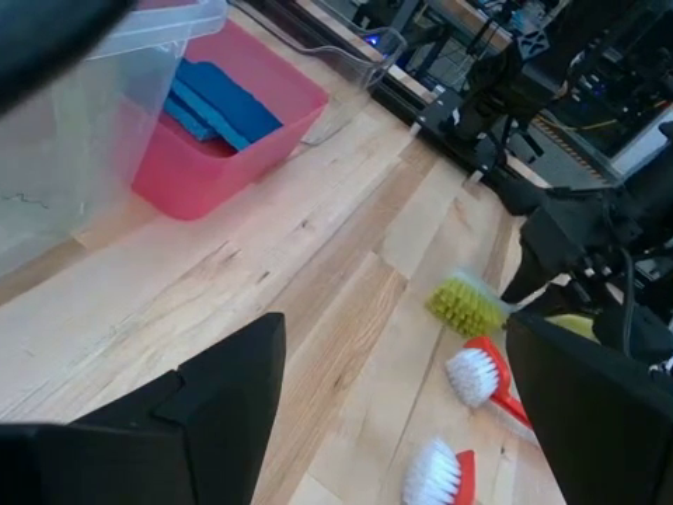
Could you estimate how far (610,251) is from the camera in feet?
1.098

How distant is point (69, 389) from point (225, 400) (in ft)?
0.629

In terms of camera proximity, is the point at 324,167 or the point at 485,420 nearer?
the point at 485,420

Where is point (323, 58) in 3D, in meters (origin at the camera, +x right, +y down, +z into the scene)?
(-0.015, -0.226, 0.531)

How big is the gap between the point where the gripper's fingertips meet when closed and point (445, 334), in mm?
285

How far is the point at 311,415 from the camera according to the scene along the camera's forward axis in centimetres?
27.2

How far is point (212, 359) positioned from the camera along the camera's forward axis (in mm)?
79

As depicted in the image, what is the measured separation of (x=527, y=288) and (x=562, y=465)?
338mm

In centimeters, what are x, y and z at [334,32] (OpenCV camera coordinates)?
(-0.3, -33.0, 68.5)

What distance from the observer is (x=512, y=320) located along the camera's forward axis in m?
0.104

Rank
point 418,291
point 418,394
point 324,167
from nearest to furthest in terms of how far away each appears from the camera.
point 418,394, point 418,291, point 324,167

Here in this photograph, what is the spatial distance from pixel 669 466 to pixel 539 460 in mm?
326

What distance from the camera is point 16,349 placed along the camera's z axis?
0.223 m

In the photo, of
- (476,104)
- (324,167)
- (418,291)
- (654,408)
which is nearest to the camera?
(654,408)

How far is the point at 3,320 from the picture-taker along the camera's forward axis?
22.9 centimetres

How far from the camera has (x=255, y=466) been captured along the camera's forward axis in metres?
0.087

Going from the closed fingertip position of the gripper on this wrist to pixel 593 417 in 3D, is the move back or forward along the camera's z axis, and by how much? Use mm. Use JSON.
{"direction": "back", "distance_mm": 37}

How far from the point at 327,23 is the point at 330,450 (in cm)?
70.3

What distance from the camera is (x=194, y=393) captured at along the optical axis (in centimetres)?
6.7

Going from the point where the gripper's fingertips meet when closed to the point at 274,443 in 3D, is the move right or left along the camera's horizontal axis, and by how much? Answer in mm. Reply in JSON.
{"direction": "left", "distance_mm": 49}

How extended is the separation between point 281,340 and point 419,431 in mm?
233

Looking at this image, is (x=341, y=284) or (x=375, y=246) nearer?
(x=341, y=284)

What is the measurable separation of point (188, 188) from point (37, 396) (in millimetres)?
147

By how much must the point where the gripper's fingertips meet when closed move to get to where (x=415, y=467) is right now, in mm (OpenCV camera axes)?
(31, 106, 153)

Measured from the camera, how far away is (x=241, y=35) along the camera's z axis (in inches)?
16.63

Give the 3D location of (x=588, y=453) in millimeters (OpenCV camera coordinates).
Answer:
(42, 34, 73)
